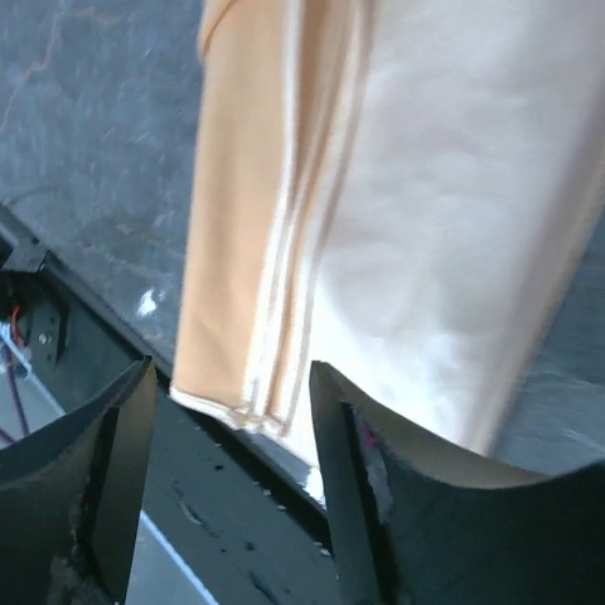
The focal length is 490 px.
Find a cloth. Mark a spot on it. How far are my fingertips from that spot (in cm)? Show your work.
Where the fingertips would meet: pixel (232, 372), depth ≈ 14.9 cm
Cloth: pixel (407, 160), depth ≈ 18.8 cm
Ahead = object depth − fingertip depth = 18.8 − 14.9 = 3.9 cm
Right of the fingertips ≈ 6.7 cm
Down from the fingertips ≈ -7.5 cm
Distance = √(ahead² + right² + down²) = √(3.9² + 6.7² + (-7.5)²) = 10.8 cm
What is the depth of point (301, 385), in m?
0.244
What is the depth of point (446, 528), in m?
0.055
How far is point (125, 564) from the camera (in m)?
0.111
